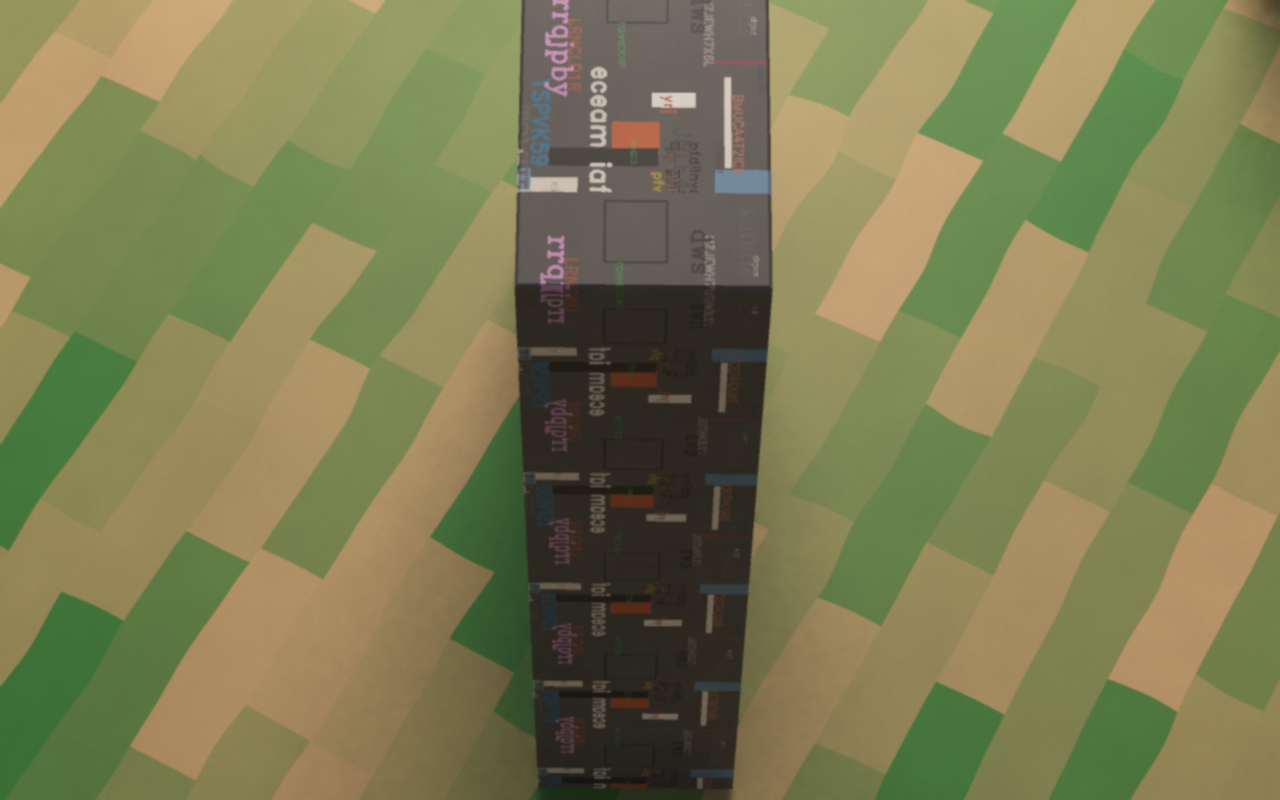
Q: What distance is there between the box at (x=641, y=377) and the spot at (x=1098, y=167)?
A: 0.355 metres.
Q: What distance is there between the spot at (x=287, y=222) and the spot at (x=845, y=150)?
A: 0.175 metres.
Q: What distance is there between the spot at (x=641, y=761) and the spot at (x=561, y=252)?
A: 0.269 metres.
Q: What distance is there between the spot at (x=678, y=502) and the spot at (x=571, y=681)?
A: 0.112 metres.
Q: Distance of the spot at (x=845, y=150) from the lens?
A: 1.133 metres.
